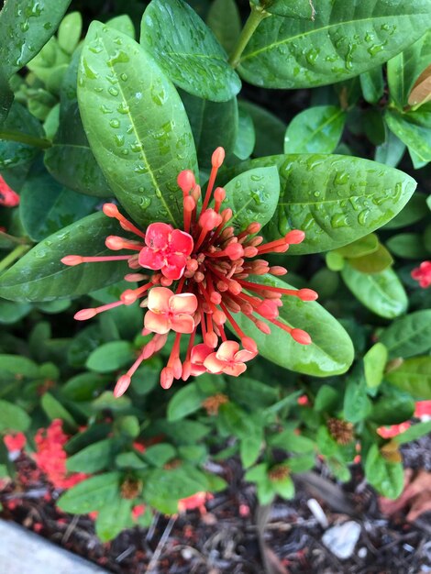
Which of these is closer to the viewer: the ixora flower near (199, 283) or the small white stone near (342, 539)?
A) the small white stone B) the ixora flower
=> B
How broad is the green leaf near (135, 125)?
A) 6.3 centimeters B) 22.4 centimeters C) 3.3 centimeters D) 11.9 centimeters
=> C
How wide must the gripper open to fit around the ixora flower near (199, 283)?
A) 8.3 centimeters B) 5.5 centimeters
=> A
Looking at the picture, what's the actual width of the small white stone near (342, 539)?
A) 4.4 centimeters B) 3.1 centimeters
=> B
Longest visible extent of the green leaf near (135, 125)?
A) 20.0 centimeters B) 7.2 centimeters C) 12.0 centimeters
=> B
